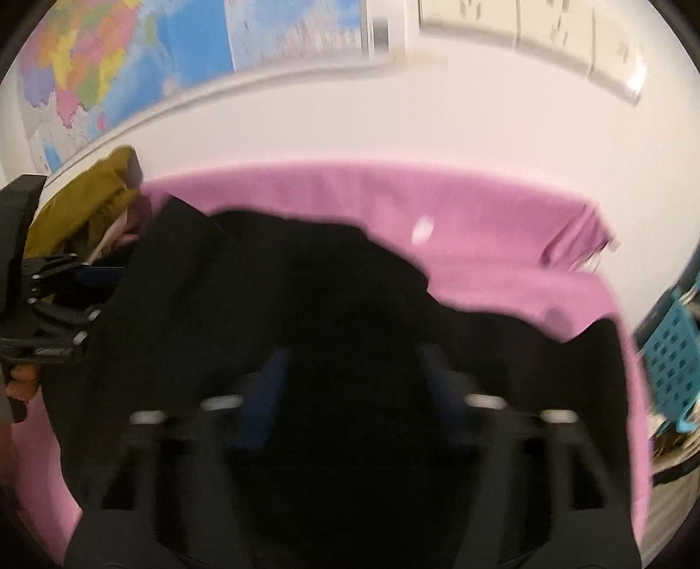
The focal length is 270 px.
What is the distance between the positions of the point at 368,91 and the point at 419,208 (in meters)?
0.12

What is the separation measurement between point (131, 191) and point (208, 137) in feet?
0.48

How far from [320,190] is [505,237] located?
201mm

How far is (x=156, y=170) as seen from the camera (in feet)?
0.93

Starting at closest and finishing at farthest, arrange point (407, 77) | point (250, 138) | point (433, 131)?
1. point (407, 77)
2. point (433, 131)
3. point (250, 138)

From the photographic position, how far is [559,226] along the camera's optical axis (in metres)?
0.23

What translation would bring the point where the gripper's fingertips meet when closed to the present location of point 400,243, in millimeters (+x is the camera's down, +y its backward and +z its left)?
(-78, -148, -50)

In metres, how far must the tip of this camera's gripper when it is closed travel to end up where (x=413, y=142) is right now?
0.20

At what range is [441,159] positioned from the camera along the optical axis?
225mm

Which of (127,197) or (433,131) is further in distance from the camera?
(127,197)

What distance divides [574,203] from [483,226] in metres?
0.12

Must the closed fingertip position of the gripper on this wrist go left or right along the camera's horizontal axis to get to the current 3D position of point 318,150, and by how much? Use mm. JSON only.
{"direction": "left", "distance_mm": 33}

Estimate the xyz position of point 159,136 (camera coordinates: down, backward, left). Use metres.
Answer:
(-0.188, -0.241, 0.247)

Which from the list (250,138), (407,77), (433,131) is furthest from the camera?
(250,138)

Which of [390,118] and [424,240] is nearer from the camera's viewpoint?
[390,118]

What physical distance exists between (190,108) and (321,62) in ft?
0.52

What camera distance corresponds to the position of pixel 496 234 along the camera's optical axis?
9.87 inches

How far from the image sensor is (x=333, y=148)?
0.24 m

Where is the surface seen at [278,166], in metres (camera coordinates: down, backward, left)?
(-0.120, -0.256, 0.076)

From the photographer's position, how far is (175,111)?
0.709 feet

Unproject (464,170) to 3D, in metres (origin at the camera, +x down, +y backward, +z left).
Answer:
(-0.107, -0.225, -0.108)

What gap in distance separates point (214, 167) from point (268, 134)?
8.8cm

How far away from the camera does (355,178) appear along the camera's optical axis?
0.25m

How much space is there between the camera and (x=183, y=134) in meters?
0.24

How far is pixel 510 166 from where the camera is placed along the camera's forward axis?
0.21m

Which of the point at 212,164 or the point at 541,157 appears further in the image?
the point at 212,164
